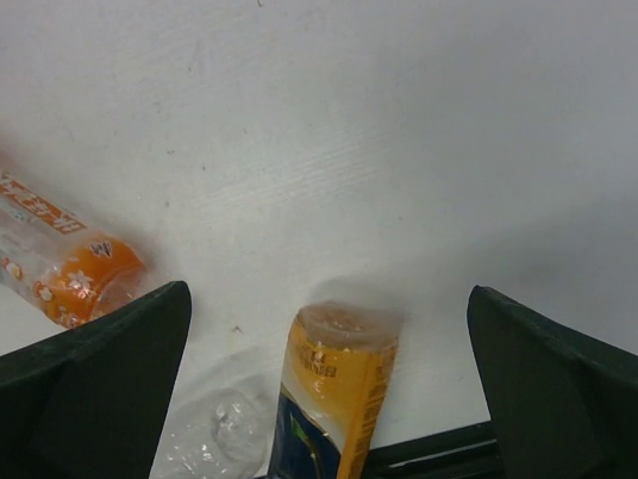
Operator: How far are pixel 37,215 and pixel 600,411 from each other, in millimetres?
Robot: About 327 mm apart.
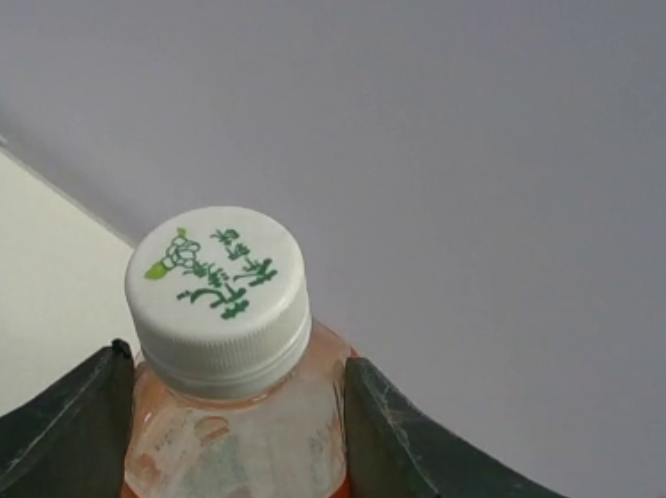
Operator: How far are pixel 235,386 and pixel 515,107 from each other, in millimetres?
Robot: About 503 mm apart.
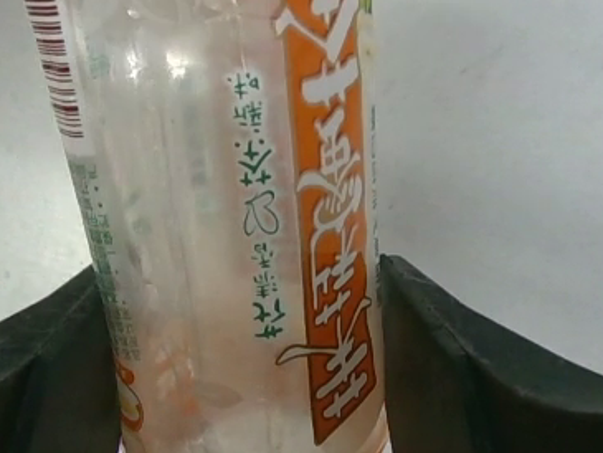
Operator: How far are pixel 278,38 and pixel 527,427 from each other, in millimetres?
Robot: About 58 mm apart.
